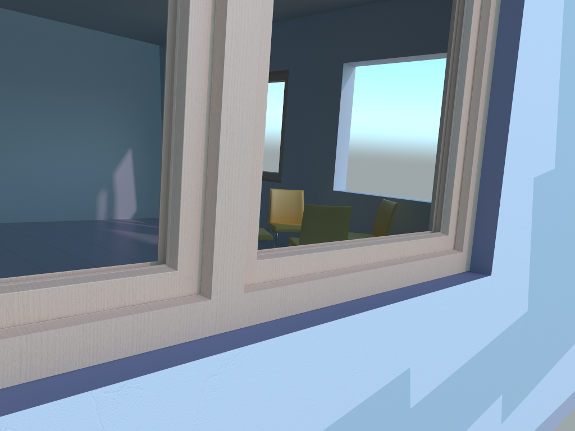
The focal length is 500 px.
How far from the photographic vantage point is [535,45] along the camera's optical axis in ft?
4.84

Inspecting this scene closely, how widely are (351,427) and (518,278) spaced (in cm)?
89

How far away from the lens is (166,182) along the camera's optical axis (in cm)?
81

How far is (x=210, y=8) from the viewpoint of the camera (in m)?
0.77

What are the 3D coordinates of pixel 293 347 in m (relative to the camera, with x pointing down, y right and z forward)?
(0.23, 0.01, 0.88)

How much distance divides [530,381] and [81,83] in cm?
628

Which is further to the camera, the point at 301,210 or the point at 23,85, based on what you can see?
the point at 23,85

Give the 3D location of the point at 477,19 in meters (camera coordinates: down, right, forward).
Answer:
(-0.55, 0.53, 1.39)

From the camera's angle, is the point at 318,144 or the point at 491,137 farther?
the point at 318,144

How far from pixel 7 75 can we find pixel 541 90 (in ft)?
19.8

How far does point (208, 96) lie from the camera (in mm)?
789

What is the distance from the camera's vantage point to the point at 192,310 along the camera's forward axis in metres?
0.79

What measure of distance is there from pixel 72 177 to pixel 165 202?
20.2 feet

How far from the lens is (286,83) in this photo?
5.56 metres

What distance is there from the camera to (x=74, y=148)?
640 cm

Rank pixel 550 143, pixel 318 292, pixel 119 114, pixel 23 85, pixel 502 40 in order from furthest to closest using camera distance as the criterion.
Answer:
pixel 119 114 → pixel 23 85 → pixel 550 143 → pixel 502 40 → pixel 318 292

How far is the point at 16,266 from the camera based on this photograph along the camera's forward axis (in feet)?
13.0

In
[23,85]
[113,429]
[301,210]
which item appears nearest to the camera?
[113,429]

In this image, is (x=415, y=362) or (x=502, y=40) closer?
(x=415, y=362)

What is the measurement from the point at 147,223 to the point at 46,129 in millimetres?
1688

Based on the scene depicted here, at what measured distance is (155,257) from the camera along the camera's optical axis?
4.65m

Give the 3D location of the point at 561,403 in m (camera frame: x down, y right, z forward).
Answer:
(0.85, 1.24, 2.25)

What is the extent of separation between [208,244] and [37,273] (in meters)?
3.51
